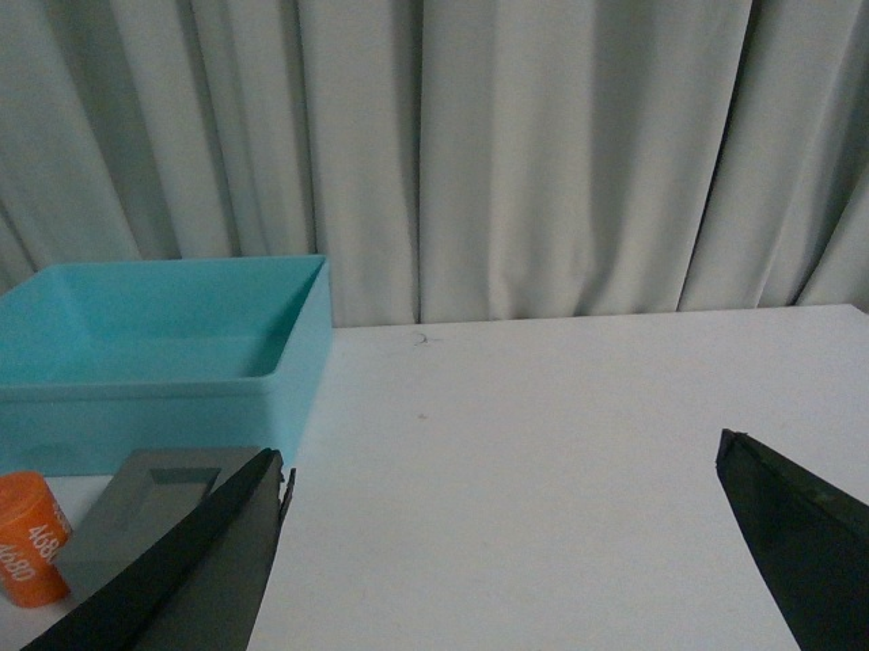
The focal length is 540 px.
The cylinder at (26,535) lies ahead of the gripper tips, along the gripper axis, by 5.9 in.
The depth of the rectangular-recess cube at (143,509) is 13.5 in.
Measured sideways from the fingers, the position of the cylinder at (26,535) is 10.4 in to the left.
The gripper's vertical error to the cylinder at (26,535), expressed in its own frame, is 8.2 in down.
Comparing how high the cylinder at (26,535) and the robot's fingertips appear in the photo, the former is lower.
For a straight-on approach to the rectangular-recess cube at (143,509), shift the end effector 7.7 in to the left and 7.9 in down.
